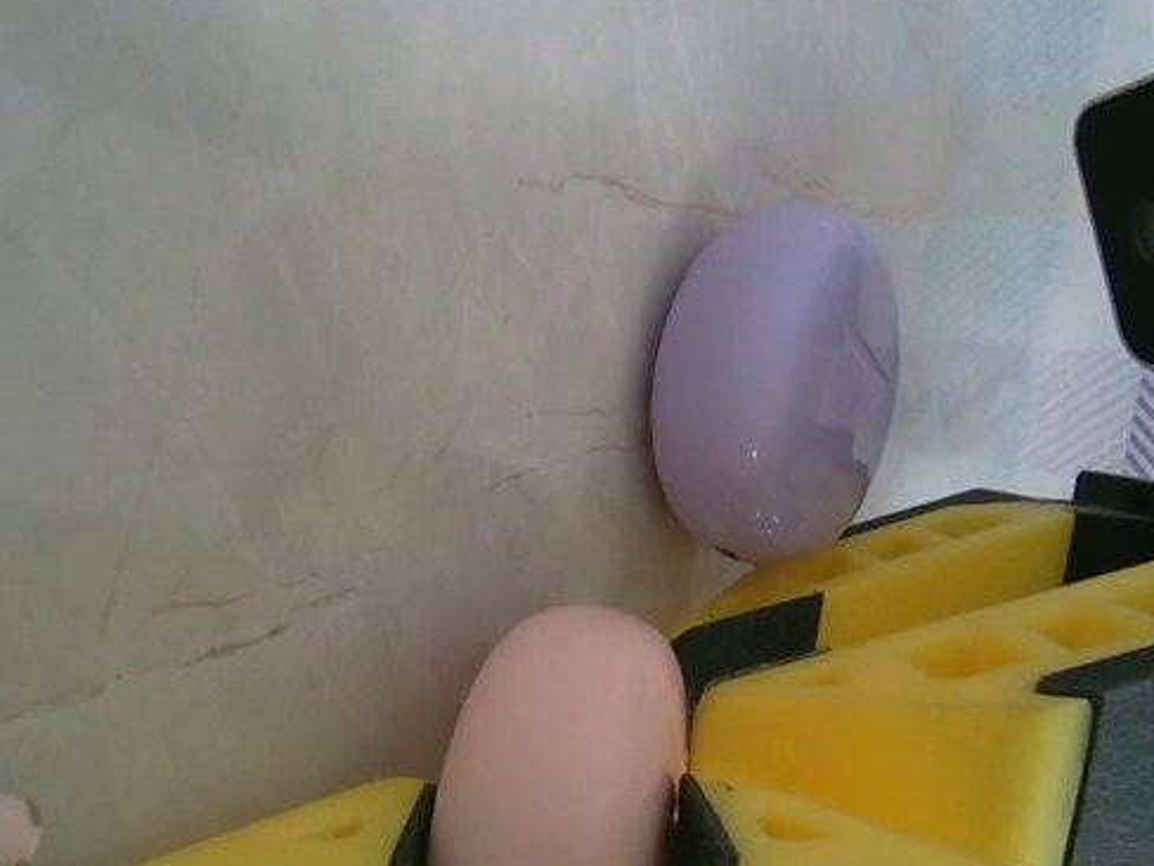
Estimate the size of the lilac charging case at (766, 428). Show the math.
Physical size ≈ 4.7 cm
Endpoints: (744, 561), (804, 207)
Size in pixels = sqrt((804 - 744)^2 + (561 - 207)^2) = 359 px
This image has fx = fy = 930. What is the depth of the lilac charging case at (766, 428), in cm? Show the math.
Distance = focal length * physical size / size in pixels = 930 * 4.7 / 359 = 12.2 cm
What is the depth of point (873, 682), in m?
0.10
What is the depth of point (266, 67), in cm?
7.3
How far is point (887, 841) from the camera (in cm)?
7.3
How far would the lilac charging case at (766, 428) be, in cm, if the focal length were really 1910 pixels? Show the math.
Distance = focal length * physical size / size in pixels = 1910 * 4.7 / 359 = 25.0 cm
